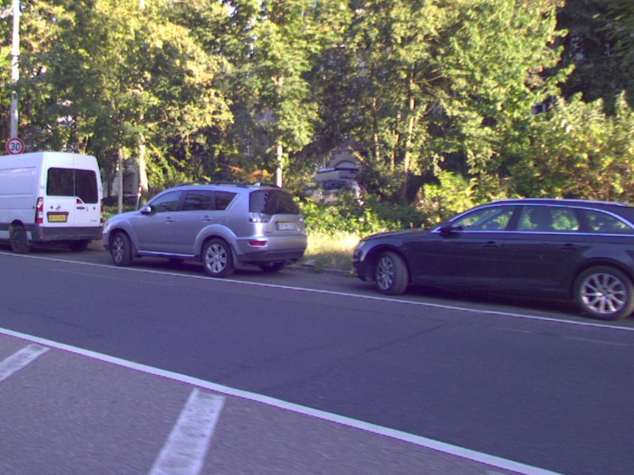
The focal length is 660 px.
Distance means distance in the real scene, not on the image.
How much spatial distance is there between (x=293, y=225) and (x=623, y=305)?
537 centimetres

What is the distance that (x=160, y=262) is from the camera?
12.5 metres

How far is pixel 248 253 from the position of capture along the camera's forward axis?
1137 cm

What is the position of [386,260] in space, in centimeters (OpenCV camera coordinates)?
(99, 33, 1019)

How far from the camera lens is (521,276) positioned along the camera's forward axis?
9.10 meters

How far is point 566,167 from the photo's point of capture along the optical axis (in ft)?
56.8

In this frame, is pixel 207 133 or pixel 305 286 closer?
pixel 305 286

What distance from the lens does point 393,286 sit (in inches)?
395

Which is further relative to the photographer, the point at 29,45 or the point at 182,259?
the point at 29,45

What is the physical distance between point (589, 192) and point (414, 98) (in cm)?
690

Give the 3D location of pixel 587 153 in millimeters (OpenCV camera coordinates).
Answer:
(5512, -1738, 14762)

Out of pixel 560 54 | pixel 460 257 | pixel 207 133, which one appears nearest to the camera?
pixel 460 257

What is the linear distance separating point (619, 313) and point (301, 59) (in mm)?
8217

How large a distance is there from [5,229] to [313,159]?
37.0ft

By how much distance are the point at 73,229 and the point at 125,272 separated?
3350 mm

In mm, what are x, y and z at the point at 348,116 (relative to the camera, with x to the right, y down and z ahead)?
(1042, -4042, 22749)

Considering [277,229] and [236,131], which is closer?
[277,229]

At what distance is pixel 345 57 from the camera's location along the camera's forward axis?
68.8 feet

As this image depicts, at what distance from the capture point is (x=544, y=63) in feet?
53.2

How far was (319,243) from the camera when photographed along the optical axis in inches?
549

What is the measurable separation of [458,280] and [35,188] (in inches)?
401

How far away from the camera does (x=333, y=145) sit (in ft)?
76.3

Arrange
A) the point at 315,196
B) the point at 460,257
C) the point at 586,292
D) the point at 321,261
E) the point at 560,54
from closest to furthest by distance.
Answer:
the point at 586,292
the point at 460,257
the point at 321,261
the point at 560,54
the point at 315,196
